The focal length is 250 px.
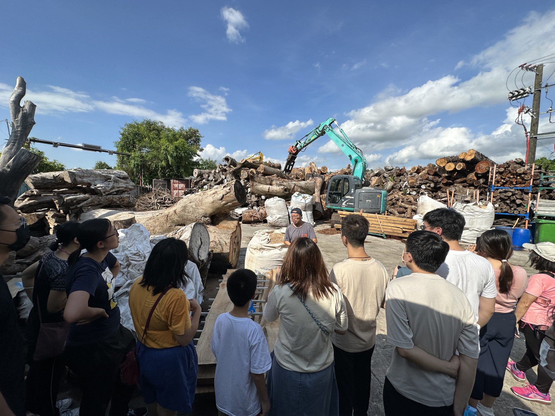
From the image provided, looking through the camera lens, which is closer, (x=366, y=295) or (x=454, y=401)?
(x=454, y=401)

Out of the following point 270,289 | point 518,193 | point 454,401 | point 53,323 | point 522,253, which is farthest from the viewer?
point 518,193

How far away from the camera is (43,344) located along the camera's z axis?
1561mm

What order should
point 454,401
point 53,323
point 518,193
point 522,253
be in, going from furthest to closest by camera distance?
point 518,193 > point 522,253 > point 53,323 > point 454,401

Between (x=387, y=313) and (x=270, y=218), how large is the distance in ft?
25.6

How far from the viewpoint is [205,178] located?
15562 millimetres

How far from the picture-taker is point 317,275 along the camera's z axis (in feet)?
4.66

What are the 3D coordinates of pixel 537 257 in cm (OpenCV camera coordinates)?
(214, 41, 203)

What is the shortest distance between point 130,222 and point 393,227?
25.6 ft

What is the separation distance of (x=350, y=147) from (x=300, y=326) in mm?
10870

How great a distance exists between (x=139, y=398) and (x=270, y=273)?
1.88m

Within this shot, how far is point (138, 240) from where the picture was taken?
130 inches

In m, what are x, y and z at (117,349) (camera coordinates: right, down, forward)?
(-1.08, 0.95, 1.66)

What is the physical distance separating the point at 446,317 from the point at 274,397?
1043 mm

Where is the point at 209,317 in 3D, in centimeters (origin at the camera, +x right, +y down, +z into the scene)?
(-67, 107, 242)

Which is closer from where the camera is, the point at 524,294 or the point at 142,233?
the point at 524,294

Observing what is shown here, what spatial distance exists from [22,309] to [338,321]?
2.37 m

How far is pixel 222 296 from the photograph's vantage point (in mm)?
2789

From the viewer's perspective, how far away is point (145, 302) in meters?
1.40

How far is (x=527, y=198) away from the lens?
838 cm

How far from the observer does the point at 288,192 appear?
36.4ft

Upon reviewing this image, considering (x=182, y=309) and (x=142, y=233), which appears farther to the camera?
(x=142, y=233)

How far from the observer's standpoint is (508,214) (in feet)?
27.7
